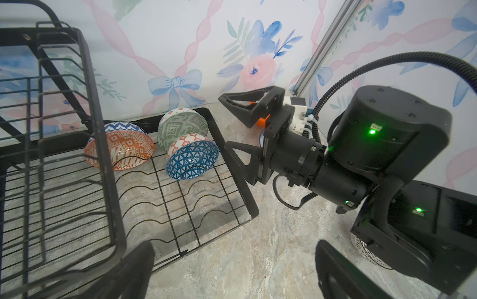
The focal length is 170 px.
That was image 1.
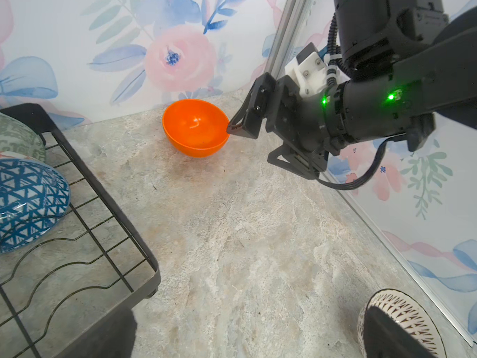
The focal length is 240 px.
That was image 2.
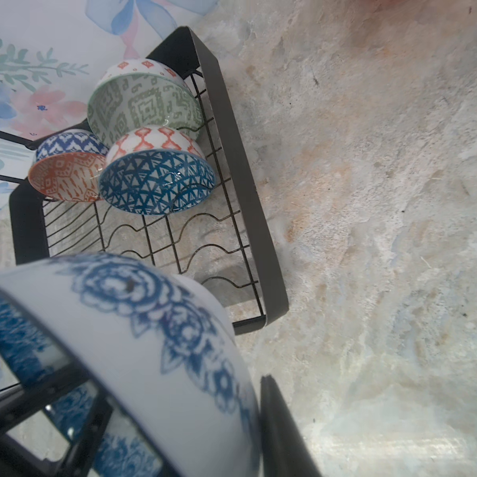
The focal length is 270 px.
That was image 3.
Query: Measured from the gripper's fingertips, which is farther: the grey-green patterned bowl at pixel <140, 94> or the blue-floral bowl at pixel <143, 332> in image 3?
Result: the grey-green patterned bowl
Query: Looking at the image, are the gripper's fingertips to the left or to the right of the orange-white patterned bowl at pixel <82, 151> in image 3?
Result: right
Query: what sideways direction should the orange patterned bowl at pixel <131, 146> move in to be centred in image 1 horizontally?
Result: right
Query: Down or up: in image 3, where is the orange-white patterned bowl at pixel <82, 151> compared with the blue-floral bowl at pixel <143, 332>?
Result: up
